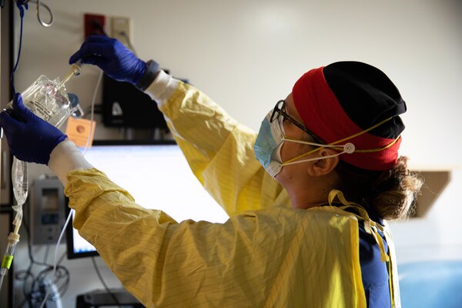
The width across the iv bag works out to 0.1 meters.
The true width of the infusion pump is 0.1 meters.
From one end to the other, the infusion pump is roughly 0.2 meters.
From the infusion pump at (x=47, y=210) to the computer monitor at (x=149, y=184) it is 0.3 meters.
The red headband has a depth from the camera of 1.3 meters.
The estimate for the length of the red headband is 0.3 meters.
